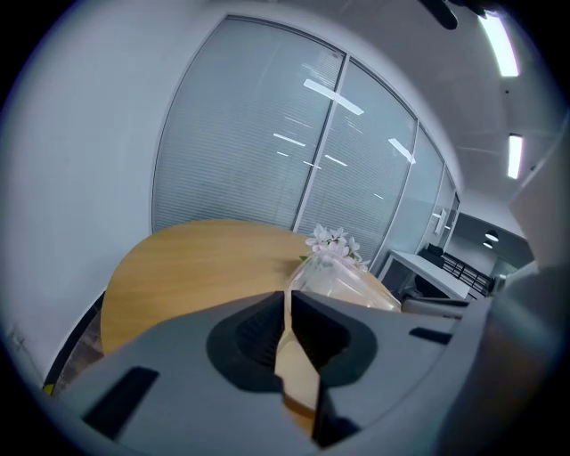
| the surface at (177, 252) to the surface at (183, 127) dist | 79.8 centimeters. |
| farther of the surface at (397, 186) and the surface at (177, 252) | The surface at (397, 186). |
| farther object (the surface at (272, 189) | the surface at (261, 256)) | The surface at (272, 189). |
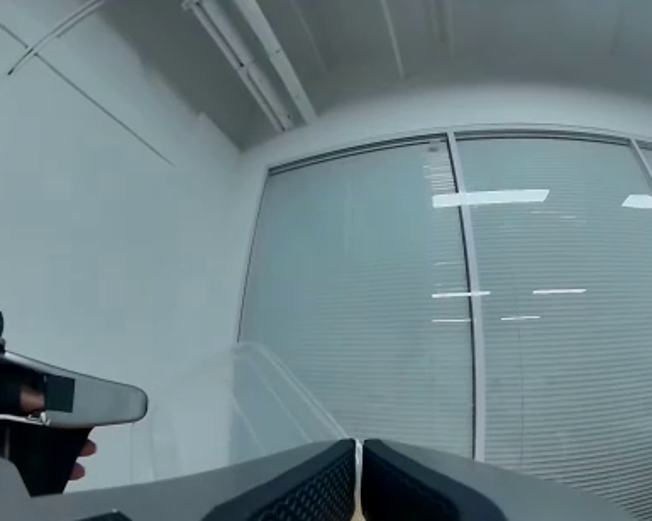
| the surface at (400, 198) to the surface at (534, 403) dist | 100.1 centimeters. |
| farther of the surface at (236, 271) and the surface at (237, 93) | The surface at (237, 93). |
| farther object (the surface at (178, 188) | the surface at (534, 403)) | The surface at (178, 188). |
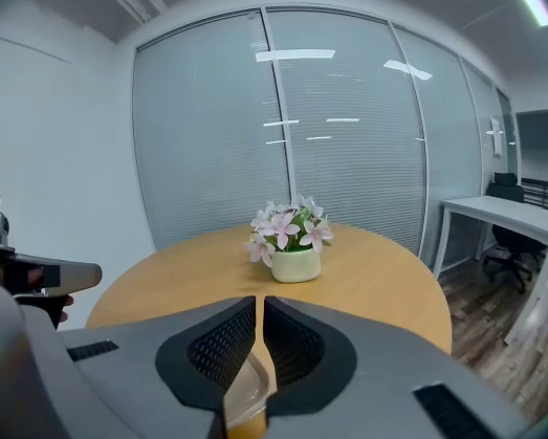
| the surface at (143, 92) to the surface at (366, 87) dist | 155.5 centimeters. |
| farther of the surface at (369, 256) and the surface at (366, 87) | The surface at (366, 87). |
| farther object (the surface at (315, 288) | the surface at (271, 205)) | The surface at (271, 205). |
